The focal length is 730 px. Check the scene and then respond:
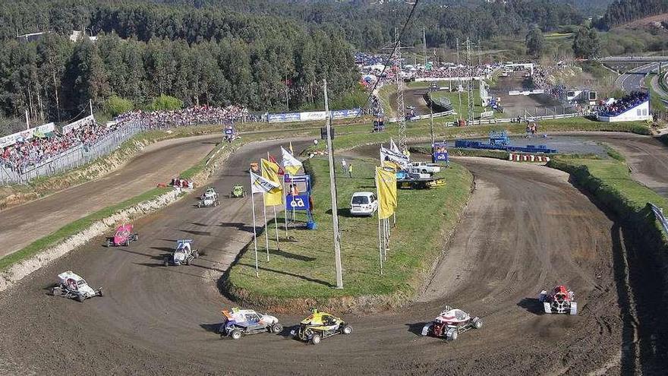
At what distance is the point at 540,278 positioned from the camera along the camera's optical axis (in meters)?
37.6

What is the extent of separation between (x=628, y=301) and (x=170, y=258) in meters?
25.1

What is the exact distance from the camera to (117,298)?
37125 millimetres

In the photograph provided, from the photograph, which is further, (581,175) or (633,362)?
(581,175)

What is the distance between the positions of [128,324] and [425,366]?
549 inches

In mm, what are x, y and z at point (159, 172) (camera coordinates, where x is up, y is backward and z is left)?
(1733, -79750, 19027)

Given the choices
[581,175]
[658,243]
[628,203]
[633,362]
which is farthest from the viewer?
[581,175]

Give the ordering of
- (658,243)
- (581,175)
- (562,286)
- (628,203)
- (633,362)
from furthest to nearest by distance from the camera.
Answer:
(581,175)
(628,203)
(658,243)
(562,286)
(633,362)

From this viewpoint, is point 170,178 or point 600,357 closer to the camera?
point 600,357

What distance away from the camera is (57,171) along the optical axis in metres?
70.0

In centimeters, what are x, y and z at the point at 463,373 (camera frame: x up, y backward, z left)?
(-668, -2647, -467)

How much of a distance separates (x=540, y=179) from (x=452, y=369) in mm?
44075

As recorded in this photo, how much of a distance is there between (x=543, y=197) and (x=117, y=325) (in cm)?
3733

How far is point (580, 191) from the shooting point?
61375 mm

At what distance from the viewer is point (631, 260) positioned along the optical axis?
1556 inches

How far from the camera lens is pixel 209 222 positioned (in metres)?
54.4

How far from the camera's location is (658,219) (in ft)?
143

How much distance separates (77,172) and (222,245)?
3270 cm

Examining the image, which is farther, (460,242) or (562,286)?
(460,242)

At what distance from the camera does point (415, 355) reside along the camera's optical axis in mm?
28203

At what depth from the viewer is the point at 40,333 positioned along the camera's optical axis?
32.5m

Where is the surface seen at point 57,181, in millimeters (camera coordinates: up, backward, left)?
(567, -68500, 25844)

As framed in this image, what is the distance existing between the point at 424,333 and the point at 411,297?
5036 mm
